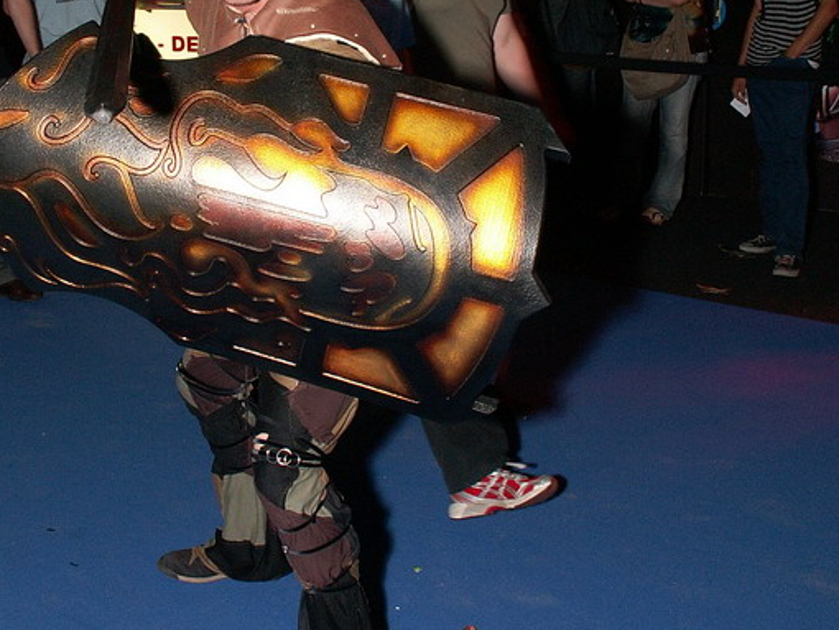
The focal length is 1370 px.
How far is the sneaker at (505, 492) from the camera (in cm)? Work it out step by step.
Edges: (448, 504), (561, 480)
Real size across the line of sight ≈ 30.2 cm
Size in the image = √((561 − 448)² + (504 − 480)²) = 116 px
Depth = focal length × real size / size in the image = 1370 × 30.2 / 116 = 356.7 cm
